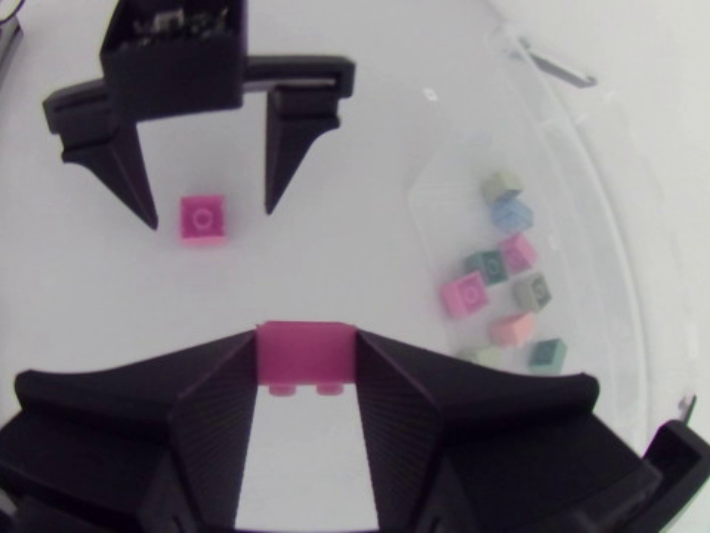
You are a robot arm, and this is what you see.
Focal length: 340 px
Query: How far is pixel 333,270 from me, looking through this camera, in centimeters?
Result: About 25.5 cm.
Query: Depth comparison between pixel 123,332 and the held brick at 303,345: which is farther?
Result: Pixel 123,332.
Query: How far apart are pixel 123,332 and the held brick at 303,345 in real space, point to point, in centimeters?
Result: About 16.9 cm.
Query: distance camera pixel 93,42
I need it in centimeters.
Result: About 22.1 cm.
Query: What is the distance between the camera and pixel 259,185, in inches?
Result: About 9.9 in.
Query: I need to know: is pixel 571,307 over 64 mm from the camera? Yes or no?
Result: Yes.
